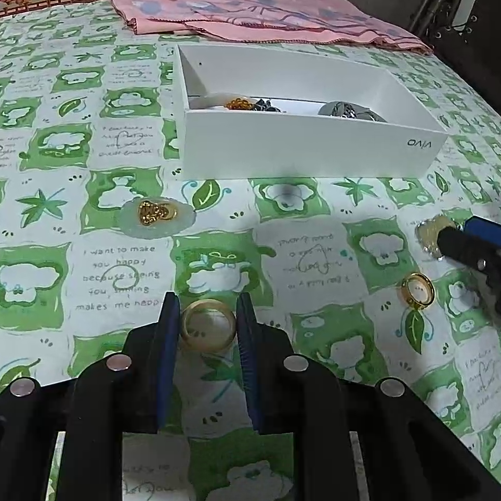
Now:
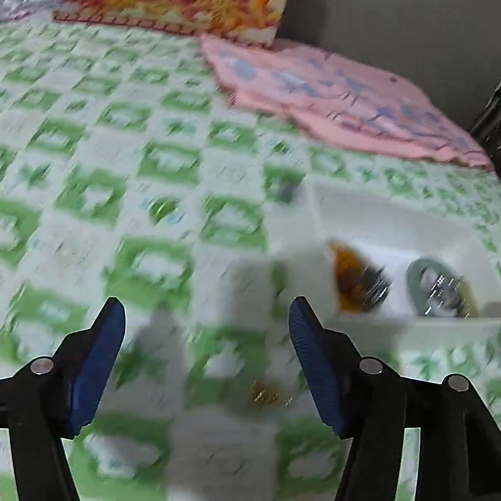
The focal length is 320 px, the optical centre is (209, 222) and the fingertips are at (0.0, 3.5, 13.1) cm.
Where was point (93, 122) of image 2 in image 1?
[17, 72]
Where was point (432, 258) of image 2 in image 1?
[347, 103]
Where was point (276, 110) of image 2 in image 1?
[176, 27]
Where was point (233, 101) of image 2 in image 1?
[136, 28]
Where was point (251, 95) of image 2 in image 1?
[151, 20]
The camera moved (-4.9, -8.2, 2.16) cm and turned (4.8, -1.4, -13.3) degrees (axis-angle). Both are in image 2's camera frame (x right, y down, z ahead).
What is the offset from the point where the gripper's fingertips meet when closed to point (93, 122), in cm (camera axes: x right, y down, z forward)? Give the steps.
Match in image 1: (17, 72)
Lens distortion: too large to triangulate
Depth by eye ≈ 24.4 cm
Right of the camera ≈ -9.6 cm
Down from the camera ≈ -8.3 cm
From the fingertips = (right, down, depth) - fingertips = (-9.6, -8.3, 24.4) - (0.0, 3.5, 13.1) = (-9.6, -11.8, 11.3) cm
Would closing now pinch that exact spot? no
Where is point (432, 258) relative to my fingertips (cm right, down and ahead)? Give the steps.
Match in image 1: (347, 103)
Lens distortion: too large to triangulate
Depth by eye ≈ 21.9 cm
Right of the camera ≈ 18.6 cm
Down from the camera ≈ 3.0 cm
From the fingertips = (right, down, depth) - fingertips = (18.6, 3.0, 21.9) - (0.0, 3.5, 13.1) = (18.6, -0.5, 8.8) cm
Would closing now pinch that exact spot? no
